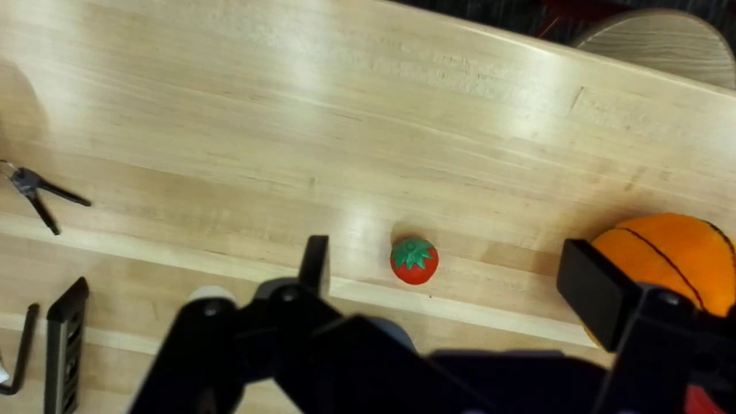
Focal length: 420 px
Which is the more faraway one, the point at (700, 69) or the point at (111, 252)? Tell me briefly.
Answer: Farther: the point at (700, 69)
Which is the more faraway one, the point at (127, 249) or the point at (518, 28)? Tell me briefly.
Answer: Farther: the point at (518, 28)
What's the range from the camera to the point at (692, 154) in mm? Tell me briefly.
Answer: The depth is 373 mm.
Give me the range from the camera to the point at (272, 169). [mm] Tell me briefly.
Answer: 383 mm or so.
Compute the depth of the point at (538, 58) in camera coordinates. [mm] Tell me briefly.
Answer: 339 mm or so.
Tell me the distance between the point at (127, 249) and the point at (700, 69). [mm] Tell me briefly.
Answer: It's about 824 mm.
